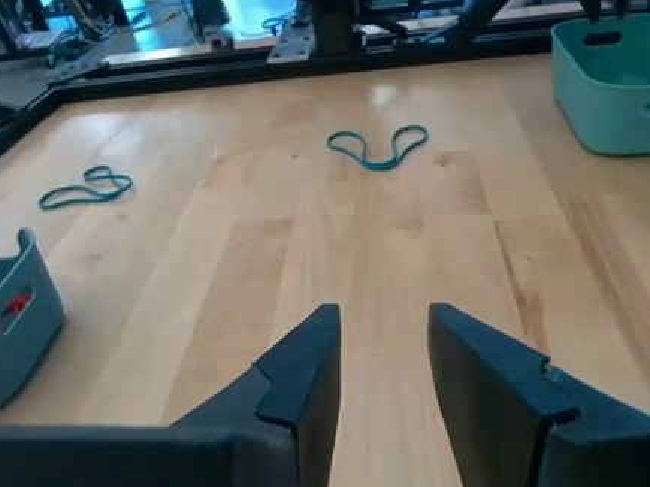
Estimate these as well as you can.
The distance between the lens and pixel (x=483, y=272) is 0.290 metres.
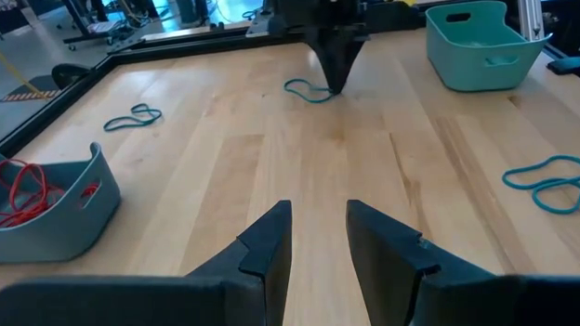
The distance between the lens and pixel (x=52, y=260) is 0.253 metres.
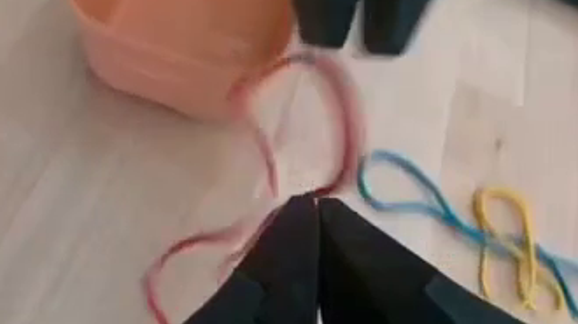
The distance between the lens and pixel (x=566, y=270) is 0.316 metres.
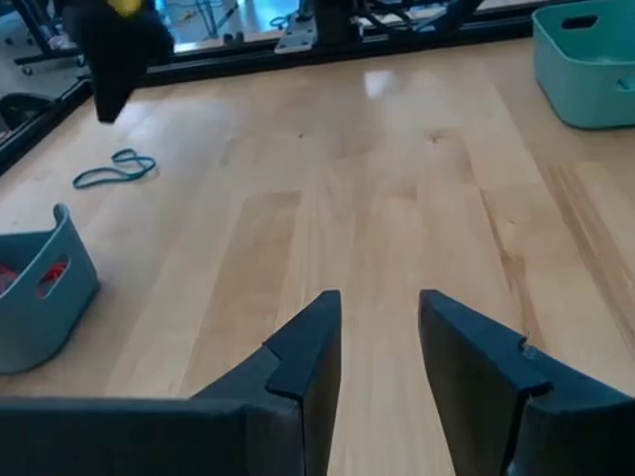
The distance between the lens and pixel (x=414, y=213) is 0.311 metres.
